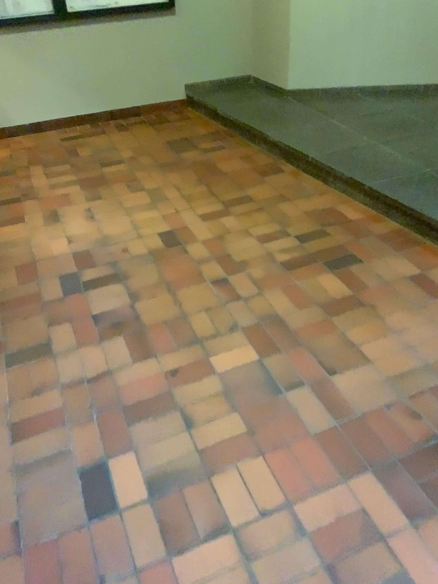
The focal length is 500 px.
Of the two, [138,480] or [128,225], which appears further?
[128,225]

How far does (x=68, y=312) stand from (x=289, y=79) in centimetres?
317

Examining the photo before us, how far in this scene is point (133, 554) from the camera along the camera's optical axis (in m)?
1.48

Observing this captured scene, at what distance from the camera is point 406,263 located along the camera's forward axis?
8.53 ft

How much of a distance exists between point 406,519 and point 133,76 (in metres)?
4.22

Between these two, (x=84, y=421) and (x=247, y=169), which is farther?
(x=247, y=169)

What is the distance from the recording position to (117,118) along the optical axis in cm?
462

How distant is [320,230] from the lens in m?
2.91

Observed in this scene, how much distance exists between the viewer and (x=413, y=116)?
395 cm

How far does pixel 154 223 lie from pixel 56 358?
120 centimetres

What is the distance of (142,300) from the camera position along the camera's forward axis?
2456 millimetres

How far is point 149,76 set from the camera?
4.56 metres

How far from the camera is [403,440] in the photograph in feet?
5.75

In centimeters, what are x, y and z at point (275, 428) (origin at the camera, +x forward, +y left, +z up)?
(182, -21, -50)

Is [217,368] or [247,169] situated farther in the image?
[247,169]

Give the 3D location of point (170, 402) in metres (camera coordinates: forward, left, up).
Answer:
(1.93, 0.19, -0.43)

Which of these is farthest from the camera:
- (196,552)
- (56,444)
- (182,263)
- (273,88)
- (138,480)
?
(273,88)

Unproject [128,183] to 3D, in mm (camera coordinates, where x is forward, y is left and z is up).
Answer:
(3543, 648, 777)

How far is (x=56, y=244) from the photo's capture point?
9.60 feet

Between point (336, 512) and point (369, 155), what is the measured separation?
8.25ft

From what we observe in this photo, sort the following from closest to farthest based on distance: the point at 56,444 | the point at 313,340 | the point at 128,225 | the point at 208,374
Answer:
the point at 56,444, the point at 208,374, the point at 313,340, the point at 128,225

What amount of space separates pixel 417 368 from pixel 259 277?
90cm

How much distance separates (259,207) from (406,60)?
2.32 metres
